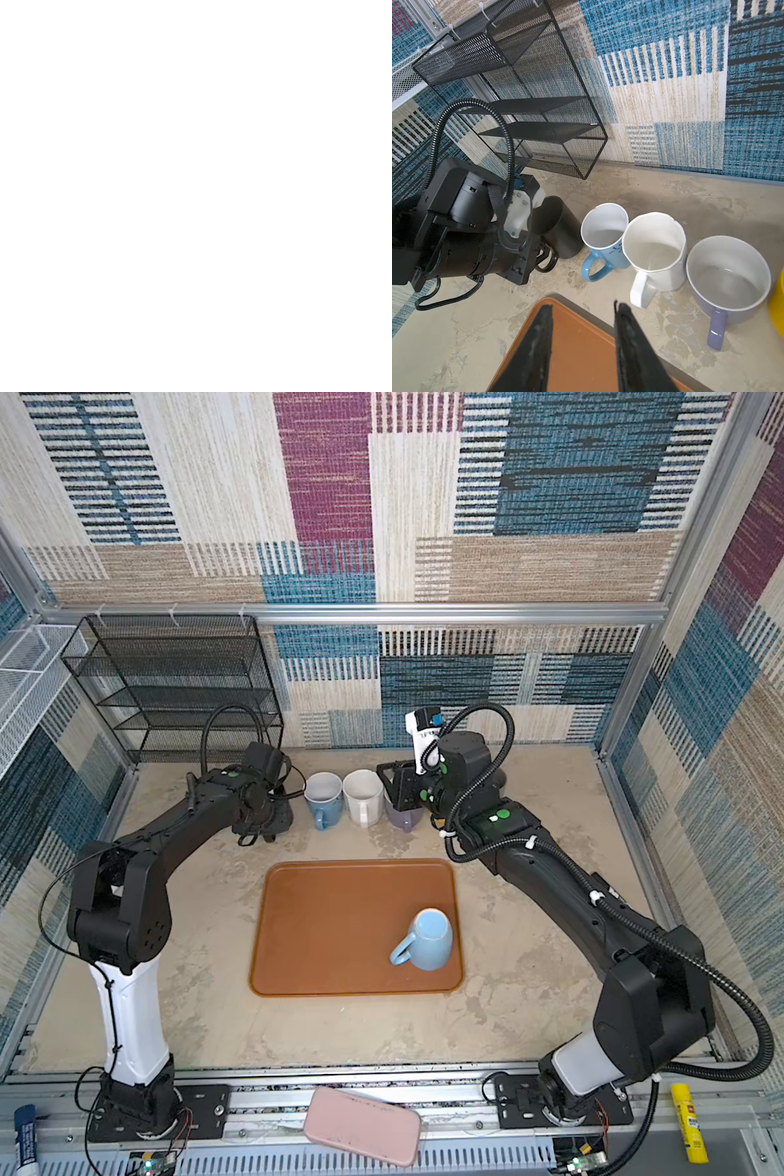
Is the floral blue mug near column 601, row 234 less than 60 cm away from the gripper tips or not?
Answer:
yes
